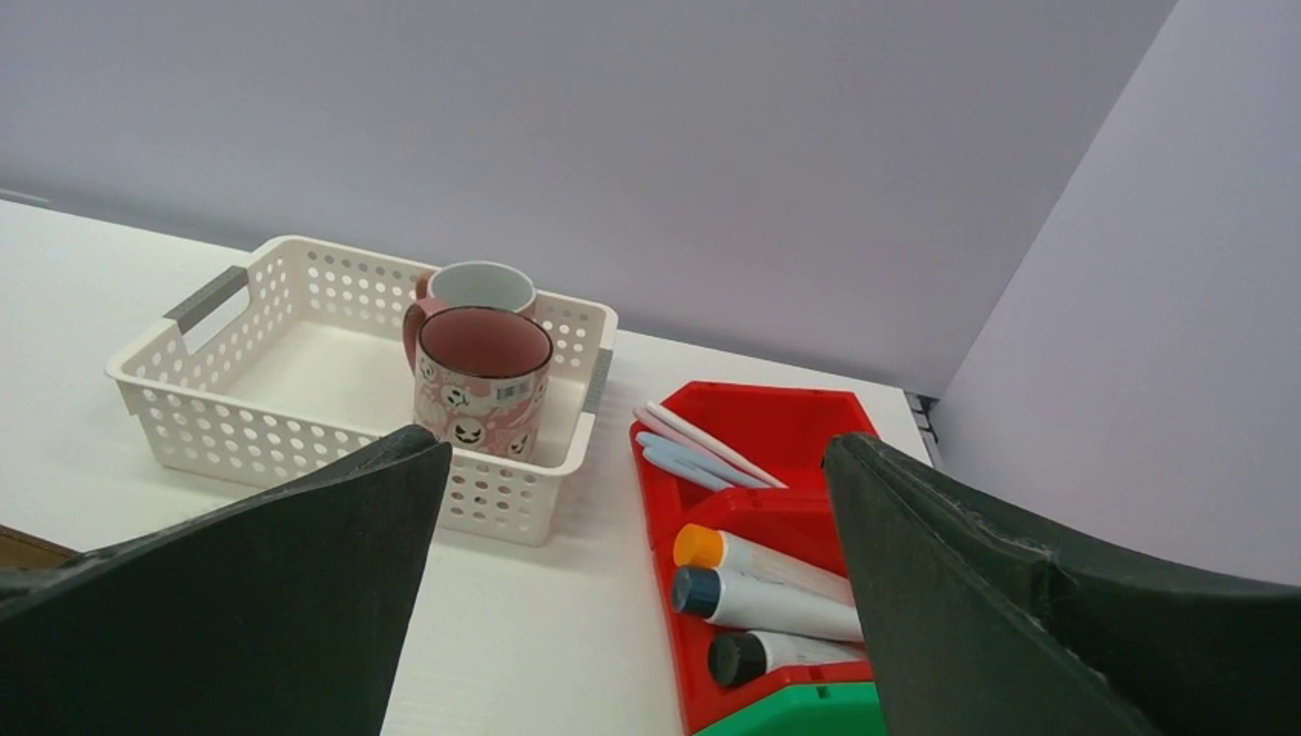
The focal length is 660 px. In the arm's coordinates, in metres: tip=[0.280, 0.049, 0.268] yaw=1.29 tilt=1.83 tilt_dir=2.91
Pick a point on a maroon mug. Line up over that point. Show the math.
Maroon mug: pixel (479, 376)
Where the gripper would land: below the picture
Offset right in the picture ≈ -0.069 m
Offset up in the picture ≈ 0.209 m
Picture right, in the arm's axes = (cos(yaw), sin(yaw)) = (cos(1.29), sin(1.29)) = (0.277, 0.961)
Picture up, in the arm's axes = (-sin(yaw), cos(yaw)) = (-0.961, 0.277)
Move = offset right × picture right + offset up × picture up = -0.069 × (0.277, 0.961) + 0.209 × (-0.961, 0.277) = (-0.220, -0.008) m
New position = tip + move = (0.280, 0.049) + (-0.220, -0.008) = (0.060, 0.041) m
Distance to move = √((-0.220)² + (-0.008)²) = 0.220 m
Lined up before the move (within 0.02 m)? 0.220 ≥ 0.02, so no
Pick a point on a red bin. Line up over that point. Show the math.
Red bin: pixel (769, 422)
Where the gripper would land: below the picture
Offset right in the picture ≈ 0.148 m
Offset up in the picture ≈ 0.300 m
Picture right, in the arm's axes = (cos(yaw), sin(yaw)) = (cos(1.29), sin(1.29)) = (0.277, 0.961)
Picture up, in the arm's axes = (-sin(yaw), cos(yaw)) = (-0.961, 0.277)
Move = offset right × picture right + offset up × picture up = 0.148 × (0.277, 0.961) + 0.300 × (-0.961, 0.277) = (-0.247, 0.225) m
New position = tip + move = (0.280, 0.049) + (-0.247, 0.225) = (0.033, 0.274) m
Distance to move = √((-0.247)² + 0.225²) = 0.334 m
Lined up before the move (within 0.02 m)? 0.334 ≥ 0.02, so no
